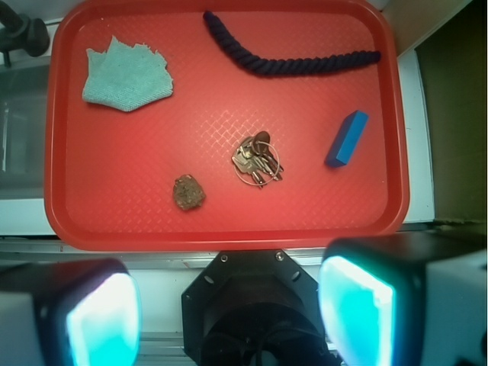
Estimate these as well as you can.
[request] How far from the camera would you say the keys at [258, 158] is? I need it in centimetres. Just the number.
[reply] 28.1
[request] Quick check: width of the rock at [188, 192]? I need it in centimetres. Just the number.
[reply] 3.1
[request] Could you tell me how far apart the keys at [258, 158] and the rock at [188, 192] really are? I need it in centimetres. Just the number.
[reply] 8.6
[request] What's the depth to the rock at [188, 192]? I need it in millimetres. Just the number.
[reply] 260
